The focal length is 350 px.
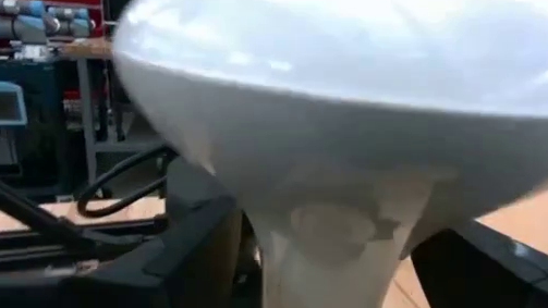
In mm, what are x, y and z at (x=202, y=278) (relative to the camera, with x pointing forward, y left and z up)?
(72, 14, -25)

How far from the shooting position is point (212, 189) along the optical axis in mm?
210

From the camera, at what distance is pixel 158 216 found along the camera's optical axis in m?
0.575

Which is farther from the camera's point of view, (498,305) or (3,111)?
(3,111)

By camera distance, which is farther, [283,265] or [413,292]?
[413,292]

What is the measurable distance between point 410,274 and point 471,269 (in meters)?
0.470

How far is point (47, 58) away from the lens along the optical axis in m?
1.984

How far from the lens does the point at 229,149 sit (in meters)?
0.061

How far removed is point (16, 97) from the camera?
1.896 meters

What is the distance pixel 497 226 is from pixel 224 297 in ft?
2.209

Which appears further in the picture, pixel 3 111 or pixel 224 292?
pixel 3 111

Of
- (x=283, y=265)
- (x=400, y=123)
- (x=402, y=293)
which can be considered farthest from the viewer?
(x=402, y=293)

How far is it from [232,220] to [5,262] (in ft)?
1.647

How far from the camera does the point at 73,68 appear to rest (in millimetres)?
2189

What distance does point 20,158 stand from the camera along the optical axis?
2.106 meters

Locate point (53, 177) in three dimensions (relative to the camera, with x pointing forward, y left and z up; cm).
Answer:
(220.1, 133.5, -14.4)

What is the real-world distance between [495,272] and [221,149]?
56mm

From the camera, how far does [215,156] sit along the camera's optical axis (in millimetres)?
65

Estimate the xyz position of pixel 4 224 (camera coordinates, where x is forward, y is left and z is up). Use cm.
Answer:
(54.3, 39.9, -10.5)

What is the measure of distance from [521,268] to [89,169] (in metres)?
2.548

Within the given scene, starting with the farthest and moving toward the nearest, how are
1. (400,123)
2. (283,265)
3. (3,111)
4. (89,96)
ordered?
(89,96) → (3,111) → (283,265) → (400,123)

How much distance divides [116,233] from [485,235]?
21.18 inches

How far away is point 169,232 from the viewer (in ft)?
0.254
